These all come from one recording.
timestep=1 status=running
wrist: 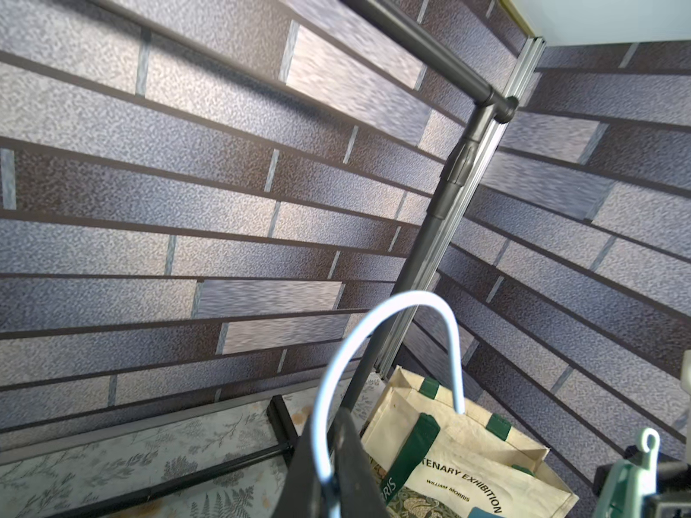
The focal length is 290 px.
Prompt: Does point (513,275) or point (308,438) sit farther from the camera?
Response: Point (513,275).

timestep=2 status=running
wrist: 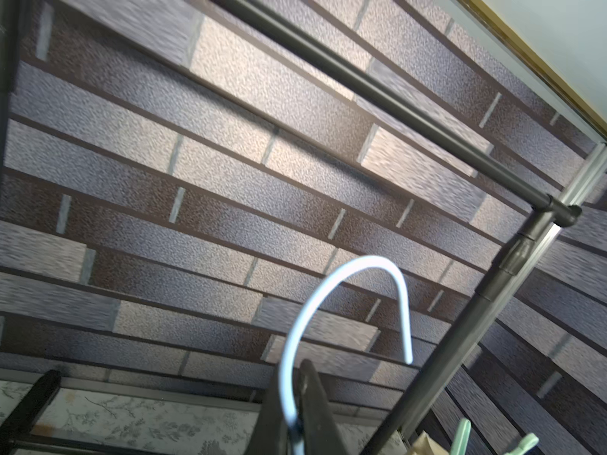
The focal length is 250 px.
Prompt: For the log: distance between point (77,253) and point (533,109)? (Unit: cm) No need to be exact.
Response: 102 cm.

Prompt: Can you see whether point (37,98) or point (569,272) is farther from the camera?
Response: Point (569,272).

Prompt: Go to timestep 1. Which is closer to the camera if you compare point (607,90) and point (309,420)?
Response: Point (309,420).

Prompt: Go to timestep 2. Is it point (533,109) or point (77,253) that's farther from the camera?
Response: Point (533,109).

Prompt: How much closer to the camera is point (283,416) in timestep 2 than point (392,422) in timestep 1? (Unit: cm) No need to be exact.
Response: 50 cm.

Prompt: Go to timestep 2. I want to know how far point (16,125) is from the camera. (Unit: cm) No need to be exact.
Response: 37 cm.

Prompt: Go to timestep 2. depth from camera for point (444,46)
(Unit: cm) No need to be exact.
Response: 52 cm.

